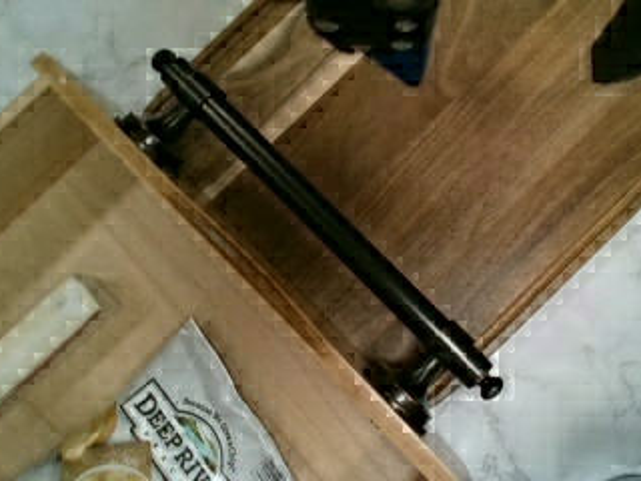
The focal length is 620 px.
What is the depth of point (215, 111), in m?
0.390
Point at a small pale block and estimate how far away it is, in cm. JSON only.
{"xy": [23, 351], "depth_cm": 38.8}
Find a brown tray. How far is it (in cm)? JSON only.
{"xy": [513, 181], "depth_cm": 45.0}
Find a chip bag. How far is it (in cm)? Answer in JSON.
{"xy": [189, 425], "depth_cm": 39.5}
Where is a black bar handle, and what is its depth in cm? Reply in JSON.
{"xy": [325, 227], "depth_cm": 37.9}
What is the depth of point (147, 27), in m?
0.470
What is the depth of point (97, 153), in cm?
44.0
